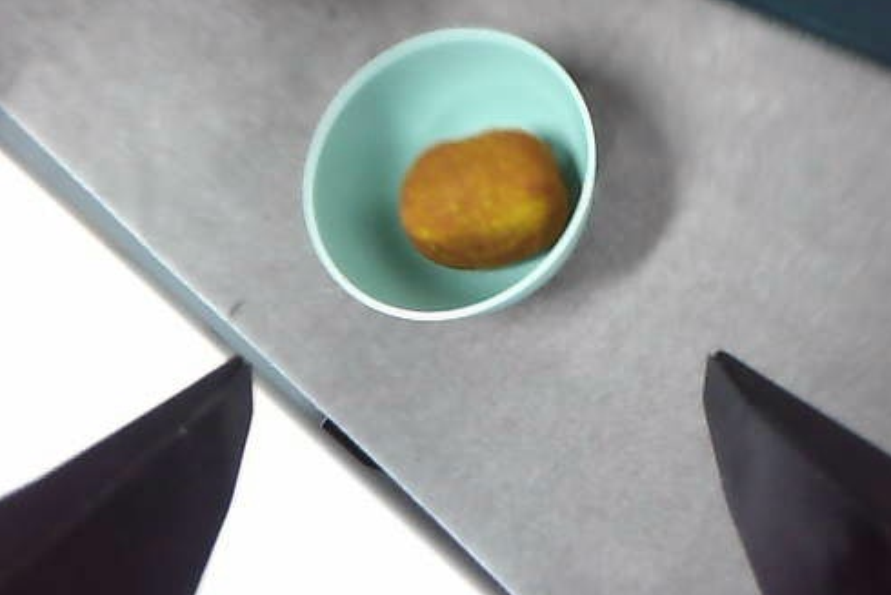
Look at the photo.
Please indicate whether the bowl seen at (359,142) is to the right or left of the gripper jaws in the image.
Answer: left
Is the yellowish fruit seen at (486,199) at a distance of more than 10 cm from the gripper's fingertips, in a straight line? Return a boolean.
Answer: true
